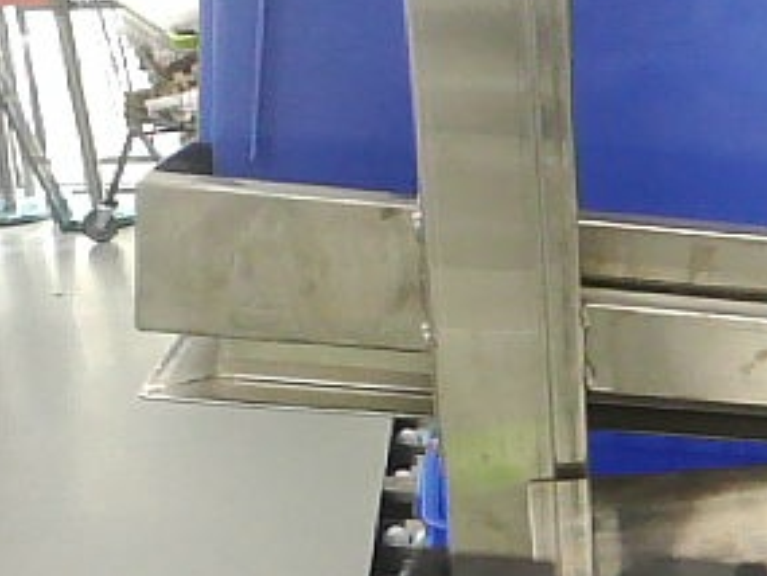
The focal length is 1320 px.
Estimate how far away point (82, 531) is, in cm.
204.7
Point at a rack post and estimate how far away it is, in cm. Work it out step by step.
Pixel: (485, 173)
Edge pixels: (420, 204), (573, 194)
Apparent size = sqrt((573 - 420)**2 + (204 - 194)**2) = 153 px
Real size ~ 6.0 cm
Depth = focal length * real size / apparent size = 1320 * 6.0 / 153 = 51.8 cm
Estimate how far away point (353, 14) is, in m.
0.62
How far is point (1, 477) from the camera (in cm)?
228.0
